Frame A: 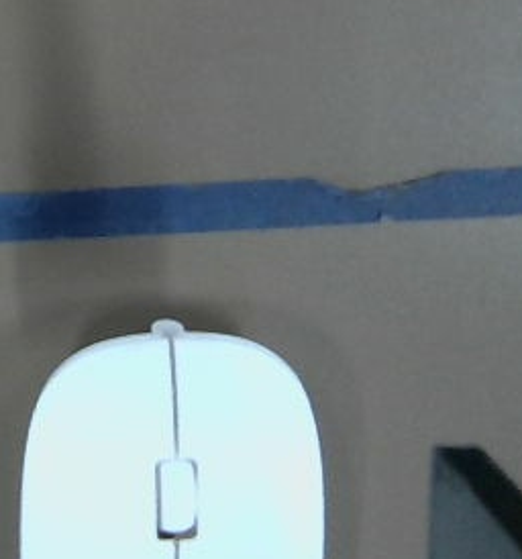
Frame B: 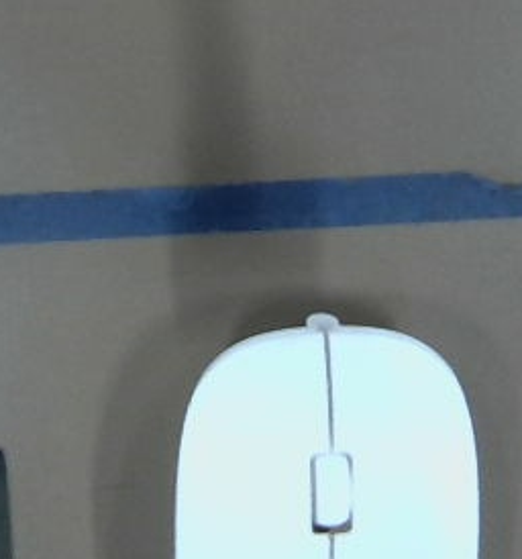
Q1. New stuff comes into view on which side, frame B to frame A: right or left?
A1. right

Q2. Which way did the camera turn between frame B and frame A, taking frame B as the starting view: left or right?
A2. right

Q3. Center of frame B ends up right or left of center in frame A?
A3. left

